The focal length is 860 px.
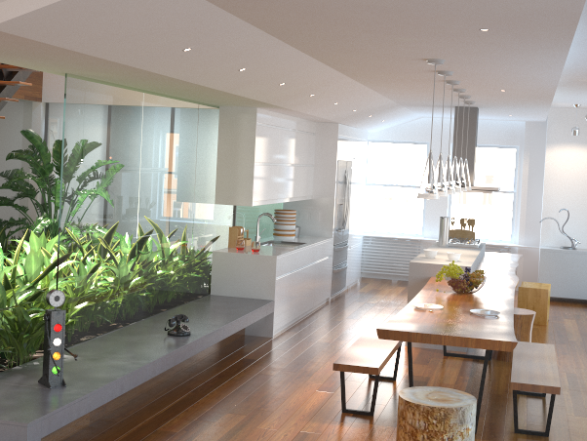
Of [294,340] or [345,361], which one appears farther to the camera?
[294,340]

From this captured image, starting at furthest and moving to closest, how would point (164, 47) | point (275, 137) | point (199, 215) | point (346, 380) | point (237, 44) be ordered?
point (275, 137), point (199, 215), point (346, 380), point (237, 44), point (164, 47)

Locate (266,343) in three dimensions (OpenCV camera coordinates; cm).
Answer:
(-25, 118, 832)

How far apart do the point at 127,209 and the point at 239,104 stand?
75.7 inches

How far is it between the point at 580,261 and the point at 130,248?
7.11 m

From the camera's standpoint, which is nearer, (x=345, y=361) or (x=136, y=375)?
(x=136, y=375)

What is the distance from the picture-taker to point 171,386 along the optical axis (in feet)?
21.8

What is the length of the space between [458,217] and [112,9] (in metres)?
9.84

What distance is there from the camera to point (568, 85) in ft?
29.5

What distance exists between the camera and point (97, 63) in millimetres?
5118

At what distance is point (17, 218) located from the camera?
31.9ft

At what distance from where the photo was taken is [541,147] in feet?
41.5

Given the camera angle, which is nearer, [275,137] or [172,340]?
[172,340]

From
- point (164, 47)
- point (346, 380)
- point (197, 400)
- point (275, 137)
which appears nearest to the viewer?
point (164, 47)

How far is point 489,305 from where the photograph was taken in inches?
266

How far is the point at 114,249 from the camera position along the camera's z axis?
670 cm

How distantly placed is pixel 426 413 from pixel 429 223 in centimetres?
844

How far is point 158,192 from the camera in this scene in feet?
24.3

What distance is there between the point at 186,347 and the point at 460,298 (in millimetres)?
2275

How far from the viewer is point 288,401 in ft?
20.9

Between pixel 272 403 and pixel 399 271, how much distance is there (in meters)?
7.22

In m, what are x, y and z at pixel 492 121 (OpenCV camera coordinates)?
(3.01, -1.49, 12.89)

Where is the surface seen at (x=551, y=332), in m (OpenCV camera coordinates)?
(2.88, 1.25, 9.60)
